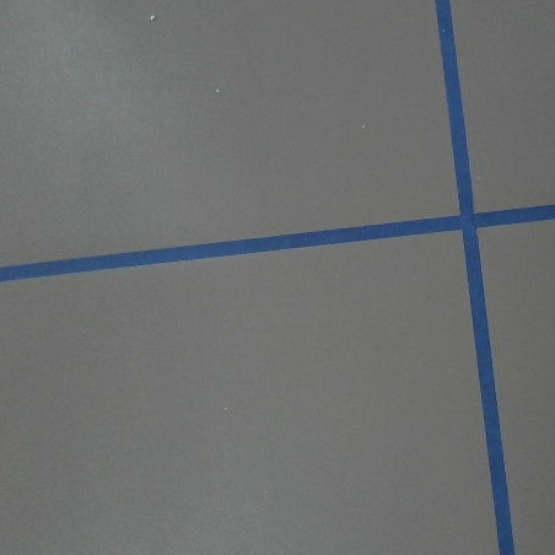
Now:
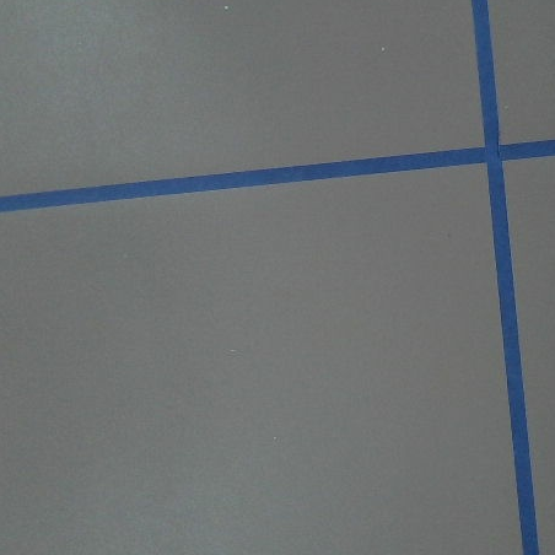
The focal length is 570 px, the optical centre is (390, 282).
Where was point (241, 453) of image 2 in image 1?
[234, 508]
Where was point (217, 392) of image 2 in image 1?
[211, 449]
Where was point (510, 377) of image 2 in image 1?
[488, 432]
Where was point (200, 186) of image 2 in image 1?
[194, 254]
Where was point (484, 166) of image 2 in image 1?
[460, 233]
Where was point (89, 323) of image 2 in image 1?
[89, 385]
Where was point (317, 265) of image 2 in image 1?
[304, 328]
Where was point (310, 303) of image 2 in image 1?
[298, 364]
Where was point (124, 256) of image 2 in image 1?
[122, 321]
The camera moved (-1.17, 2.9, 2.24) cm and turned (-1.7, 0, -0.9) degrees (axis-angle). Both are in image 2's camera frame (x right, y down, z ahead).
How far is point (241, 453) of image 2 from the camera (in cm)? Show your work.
In image 1: (234, 508)
Lens distortion: small
Without the rotation = (234, 508) rotated by (1.7, 0, 0.9) degrees = (232, 486)
Disparity in y = 486 - 453 = 33 px
Pixels from centre = 486 - 282 = 204 px
Depth = (focal length * move down - pixels from centre * move ahead) / disparity = (570 * 2.9 - 204 * 2.24) / 33 = (1653 - 456.96) / 33 = 1196.04 / 33 = 36.2 cm
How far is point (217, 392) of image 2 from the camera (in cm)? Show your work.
In image 1: (211, 449)
Lens distortion: small
Without the rotation = (211, 449) rotated by (1.7, 0, 0.9) degrees = (210, 428)
Disparity in y = 428 - 392 = 36 px
Pixels from centre = 428 - 282 = 146 px
Depth = (focal length * move down - pixels from centre * move ahead) / disparity = (570 * 2.9 - 146 * 2.24) / 36 = (1653 - 327.04) / 36 = 1325.96 / 36 = 36.8 cm
